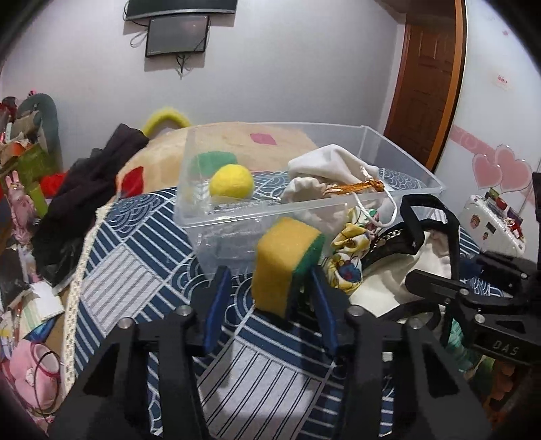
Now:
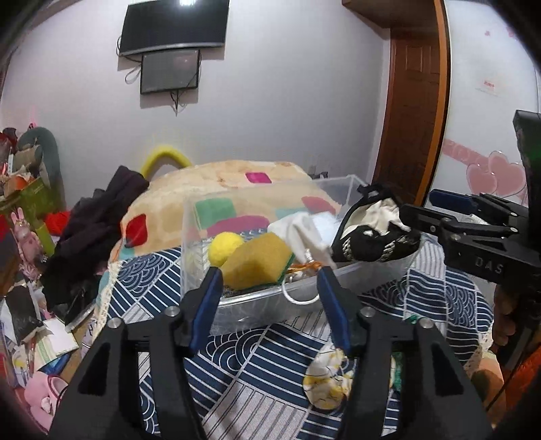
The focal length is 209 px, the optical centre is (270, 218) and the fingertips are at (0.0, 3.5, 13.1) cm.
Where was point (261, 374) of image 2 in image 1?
[267, 331]
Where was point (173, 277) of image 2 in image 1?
[166, 214]
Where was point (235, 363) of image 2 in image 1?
[234, 316]
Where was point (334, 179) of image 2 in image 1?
[347, 128]
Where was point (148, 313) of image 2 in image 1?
[133, 255]
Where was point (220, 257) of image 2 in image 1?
[223, 188]
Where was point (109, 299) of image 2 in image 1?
[92, 242]
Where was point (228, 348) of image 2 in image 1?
[227, 296]
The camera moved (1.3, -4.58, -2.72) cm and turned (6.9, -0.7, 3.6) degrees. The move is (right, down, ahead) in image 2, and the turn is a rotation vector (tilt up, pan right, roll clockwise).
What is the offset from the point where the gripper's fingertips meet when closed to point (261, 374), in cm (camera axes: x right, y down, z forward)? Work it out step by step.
Match in image 1: (267, 331)
Lens distortion: too large to triangulate
Depth ≈ 15.2 cm
Right of the camera ≈ -0.9 cm
Down from the camera ≈ 14.3 cm
Offset = (right, down, depth) - fingertips = (-0.9, 14.3, 15.2) - (0.0, 3.5, 13.1) = (-0.9, 10.8, 2.1) cm
Is that point where the fingertips would close? no
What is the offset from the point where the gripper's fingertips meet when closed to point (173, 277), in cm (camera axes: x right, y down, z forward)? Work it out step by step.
Match in image 1: (166, 214)
Lens distortion: too large to triangulate
Depth ≈ 23.1 cm
Right of the camera ≈ -12.1 cm
Down from the camera ≈ 7.3 cm
Offset = (right, down, depth) - fingertips = (-12.1, 7.3, 23.1) - (0.0, 3.5, 13.1) = (-12.1, 3.8, 10.0) cm
Is that point where the fingertips would close? no
